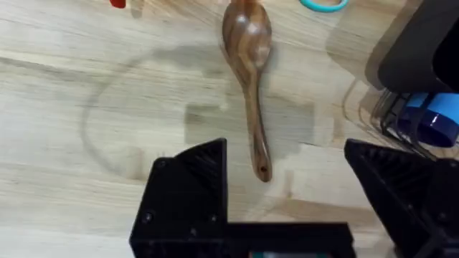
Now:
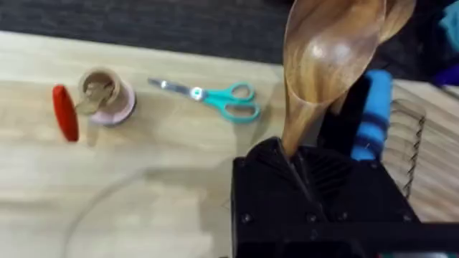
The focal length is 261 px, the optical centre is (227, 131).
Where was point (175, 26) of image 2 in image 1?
out of view
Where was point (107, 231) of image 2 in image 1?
[155, 119]
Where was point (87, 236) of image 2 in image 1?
[133, 120]
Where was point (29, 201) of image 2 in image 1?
[70, 73]
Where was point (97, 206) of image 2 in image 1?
[144, 90]
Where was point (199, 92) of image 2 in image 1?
out of view
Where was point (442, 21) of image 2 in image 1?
out of view
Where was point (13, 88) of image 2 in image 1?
out of view
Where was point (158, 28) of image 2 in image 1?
out of view
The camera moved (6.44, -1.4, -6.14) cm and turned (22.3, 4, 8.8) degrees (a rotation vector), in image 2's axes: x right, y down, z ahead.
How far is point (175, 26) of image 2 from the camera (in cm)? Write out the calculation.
Match in image 1: out of view, so can't triangulate
Depth ≈ 154.7 cm
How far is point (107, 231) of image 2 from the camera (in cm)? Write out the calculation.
Match in image 1: (155, 119)
Lens distortion: small
Corrected for the turn = (155, 119) rotated by (-22.3, -4, -8.8) degrees = (136, 239)
Parallax in x = 136 - 107 = 29 px
Pixels from centre = 136 - 227 = -91 px
Depth = (focal length × move right - pixels from centre × move ahead) / parallax = (261 × 6.44 - (-91) × (-6.14)) / 29 = (1680.84 - 558.74) / 29 = 1122.1 / 29 = 38.7 cm
